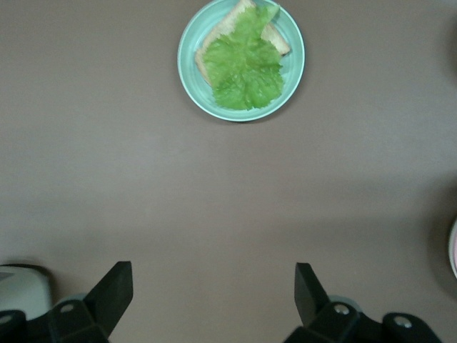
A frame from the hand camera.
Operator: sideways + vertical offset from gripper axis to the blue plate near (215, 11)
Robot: Left: 0.015 meters, up: 0.297 meters.
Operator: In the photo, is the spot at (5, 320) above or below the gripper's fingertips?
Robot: Below.
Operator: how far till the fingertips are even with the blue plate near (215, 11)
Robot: 0.300 meters.
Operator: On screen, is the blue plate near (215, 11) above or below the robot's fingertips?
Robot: Above.
